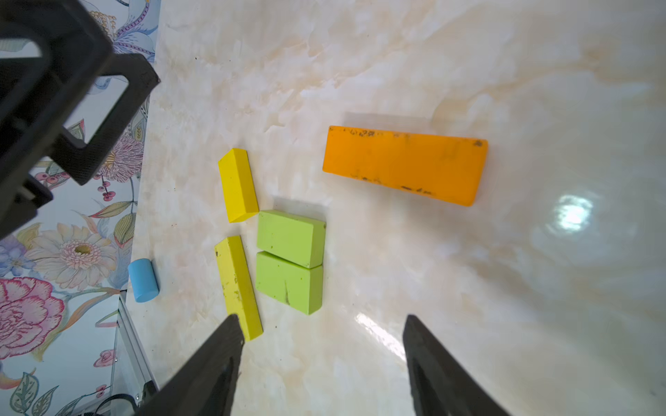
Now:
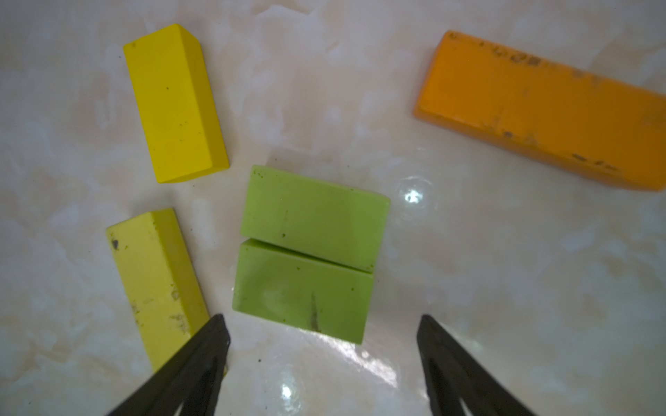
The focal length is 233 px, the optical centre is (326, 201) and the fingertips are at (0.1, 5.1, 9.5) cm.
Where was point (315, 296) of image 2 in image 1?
[286, 282]
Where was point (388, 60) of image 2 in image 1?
[319, 141]
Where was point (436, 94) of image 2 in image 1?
[328, 162]
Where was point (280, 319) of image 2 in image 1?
[273, 295]
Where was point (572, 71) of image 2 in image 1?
[393, 134]
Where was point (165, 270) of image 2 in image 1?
[232, 266]
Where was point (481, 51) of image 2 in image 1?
[344, 134]
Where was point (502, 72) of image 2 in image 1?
[356, 143]
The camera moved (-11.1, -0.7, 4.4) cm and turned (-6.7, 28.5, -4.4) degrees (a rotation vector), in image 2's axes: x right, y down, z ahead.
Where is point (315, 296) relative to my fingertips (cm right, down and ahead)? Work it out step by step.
In image 1: (286, 282)
Lens distortion: small
Without the rotation = (286, 282) rotated by (6.7, -28.5, 4.4) degrees = (140, 259)
Disparity in x = 140 - 315 = -175 px
Pixels from centre = 140 - 326 = -186 px
Depth = (focal length * move right - pixels from centre * move ahead) / disparity = (233 * (-11.1) - (-186) * 4.4) / (-175) = (-2586.3 - (-818.4)) / (-175) = -1767.9 / (-175) = 10.1 cm
Right of the camera ~ -0.5 cm
Down from the camera ~ 3.8 cm
From the fingertips = (right, down, depth) - fingertips = (-0.5, 3.8, 10.1) - (0.1, 5.1, 9.5) = (-0.6, -1.3, 0.6) cm
Between the fingers? maybe
